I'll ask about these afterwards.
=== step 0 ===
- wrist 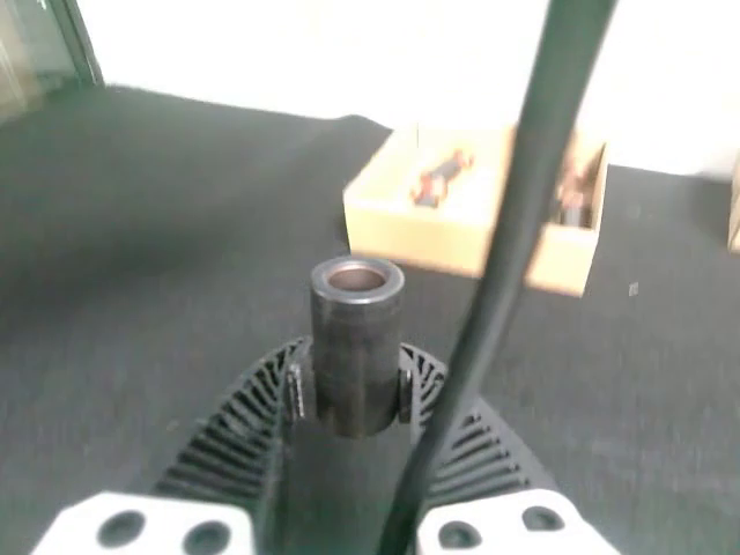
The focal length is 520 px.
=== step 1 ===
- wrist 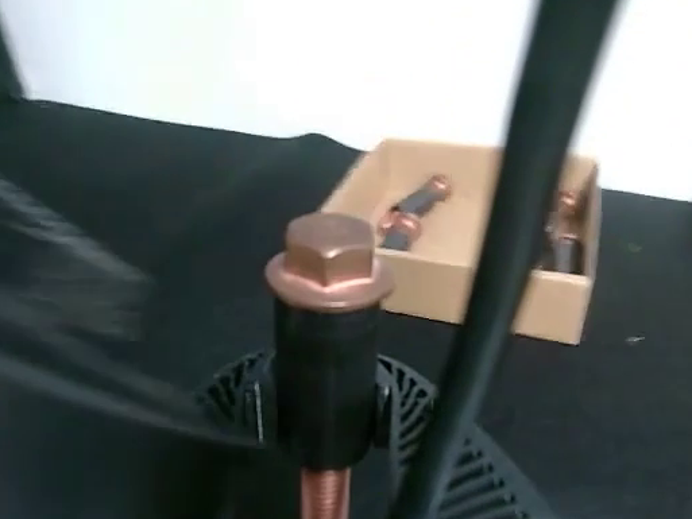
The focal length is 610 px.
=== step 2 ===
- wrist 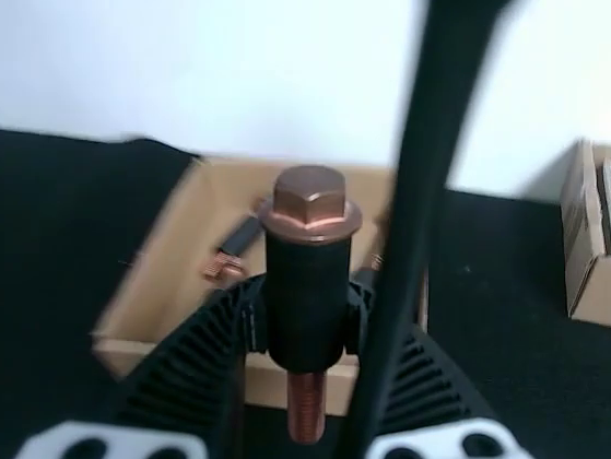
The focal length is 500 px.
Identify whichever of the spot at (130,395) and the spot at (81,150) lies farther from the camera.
spot at (81,150)
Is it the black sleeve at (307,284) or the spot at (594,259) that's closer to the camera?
black sleeve at (307,284)
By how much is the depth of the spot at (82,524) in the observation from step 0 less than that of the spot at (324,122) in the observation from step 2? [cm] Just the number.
28.5
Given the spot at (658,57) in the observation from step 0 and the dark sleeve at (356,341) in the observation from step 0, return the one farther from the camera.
spot at (658,57) in the observation from step 0
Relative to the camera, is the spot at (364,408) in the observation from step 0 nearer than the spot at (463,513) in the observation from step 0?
no
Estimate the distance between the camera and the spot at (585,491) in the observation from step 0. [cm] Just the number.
22.3
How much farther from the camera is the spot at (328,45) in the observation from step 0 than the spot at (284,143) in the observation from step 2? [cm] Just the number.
12.3
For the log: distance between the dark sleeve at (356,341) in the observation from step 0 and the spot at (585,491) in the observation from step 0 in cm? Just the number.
16.8
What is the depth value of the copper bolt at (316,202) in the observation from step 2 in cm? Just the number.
9.8
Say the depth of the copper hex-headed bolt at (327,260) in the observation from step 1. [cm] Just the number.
9.9
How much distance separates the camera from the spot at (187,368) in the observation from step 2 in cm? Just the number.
9.5
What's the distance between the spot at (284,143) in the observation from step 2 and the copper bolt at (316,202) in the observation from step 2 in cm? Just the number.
28.8
